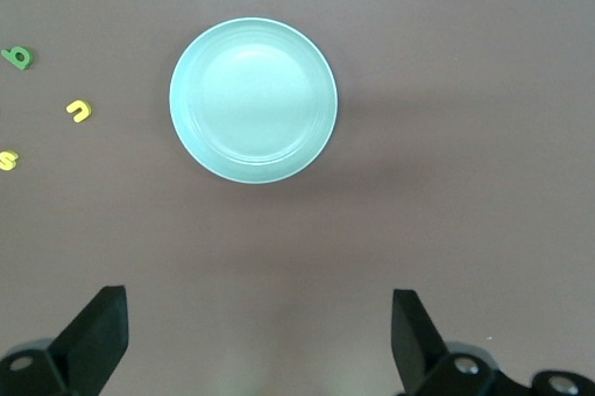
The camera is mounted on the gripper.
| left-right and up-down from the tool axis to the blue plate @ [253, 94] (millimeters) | left by 35, up by 66 |
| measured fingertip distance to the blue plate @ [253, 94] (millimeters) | 398 |
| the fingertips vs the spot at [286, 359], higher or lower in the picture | higher |
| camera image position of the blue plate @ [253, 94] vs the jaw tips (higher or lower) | higher |
